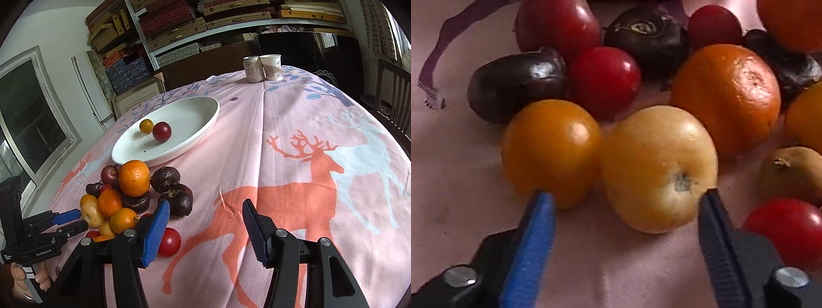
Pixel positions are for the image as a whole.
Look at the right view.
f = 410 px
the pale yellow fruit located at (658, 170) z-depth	12.6 cm
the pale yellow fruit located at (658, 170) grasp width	4.0 cm
